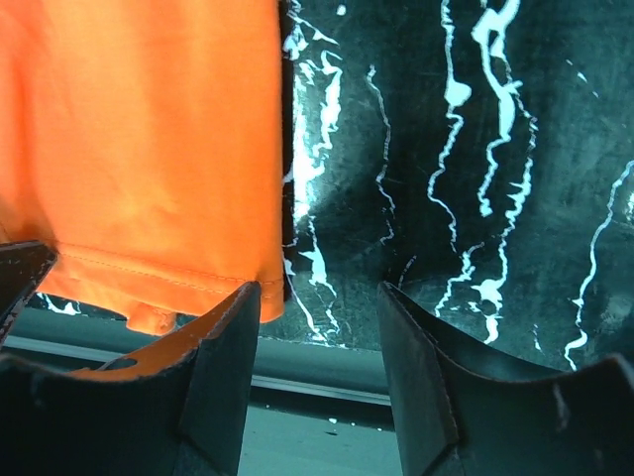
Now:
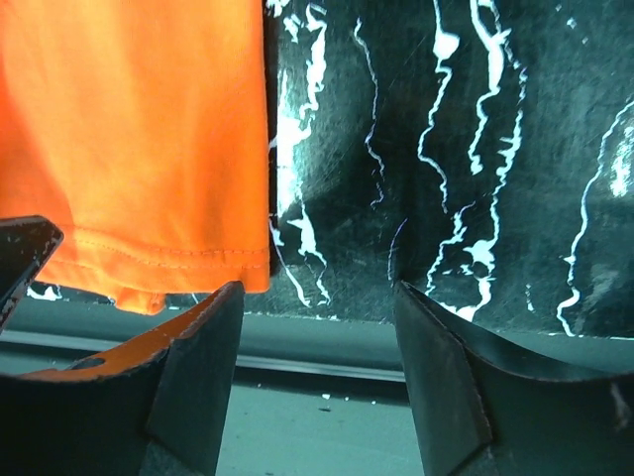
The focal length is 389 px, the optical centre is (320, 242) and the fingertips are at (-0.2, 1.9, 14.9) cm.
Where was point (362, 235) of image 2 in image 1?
[371, 269]
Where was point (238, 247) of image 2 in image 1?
[250, 273]
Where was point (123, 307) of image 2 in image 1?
[133, 328]
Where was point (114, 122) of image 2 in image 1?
[133, 153]
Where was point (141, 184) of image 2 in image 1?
[157, 211]
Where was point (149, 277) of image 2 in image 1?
[160, 297]
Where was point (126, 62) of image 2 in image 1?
[145, 100]
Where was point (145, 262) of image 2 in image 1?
[158, 282]
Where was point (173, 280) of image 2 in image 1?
[183, 300]
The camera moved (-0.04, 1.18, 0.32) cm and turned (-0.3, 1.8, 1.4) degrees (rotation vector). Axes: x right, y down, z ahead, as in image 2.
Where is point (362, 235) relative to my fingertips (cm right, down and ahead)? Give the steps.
In image 1: (371, 269)
Lens distortion: small
With the camera's turn undone = (371, 269) rotated by (0.3, -1.8, -1.4) degrees = (359, 266)
Shift in y = 266 - 235 = 31 px
Pixels from centre = 266 - 242 = 24 px
Depth = (focal length * move down - pixels from centre * move ahead) / shift = (389 * 1.18 - 24 * 0.32) / 31 = (459.02 - 7.68) / 31 = 451.34 / 31 = 14.6 cm
Right of the camera = (x - centre x) * depth / focal length = (362 - 320) * 14.6 / 389 = 1.6 cm
Down from the camera = (y - centre y) * depth / focal length = (235 - 242) * 14.6 / 389 = -0.3 cm
From the fingertips = (right, down, depth) - fingertips = (1.6, -0.3, 14.6) - (-0.2, 1.9, 14.9) = (1.8, -2.2, -0.3) cm
If I closed now, would that point be between the fingertips? maybe
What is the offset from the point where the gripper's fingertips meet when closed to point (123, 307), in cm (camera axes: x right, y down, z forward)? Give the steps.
In image 1: (133, 328)
Lens distortion: small
With the camera's turn undone = (133, 328) rotated by (0.3, -1.8, -1.4) degrees = (120, 332)
Shift in y = 332 - 307 = 25 px
Pixels from centre = 332 - 242 = 90 px
Depth = (focal length * move down - pixels from centre * move ahead) / shift = (389 * 1.18 - 90 * 0.32) / 25 = (459.02 - 28.8) / 25 = 430.22 / 25 = 17.2 cm
Right of the camera = (x - centre x) * depth / focal length = (123 - 320) * 17.2 / 389 = -8.7 cm
Down from the camera = (y - centre y) * depth / focal length = (307 - 242) * 17.2 / 389 = 2.9 cm
From the fingertips = (right, down, depth) - fingertips = (-8.7, 2.9, 17.2) - (-0.2, 1.9, 14.9) = (-8.5, 1.0, 2.3) cm
If I closed now, would that point be between the fingertips? no
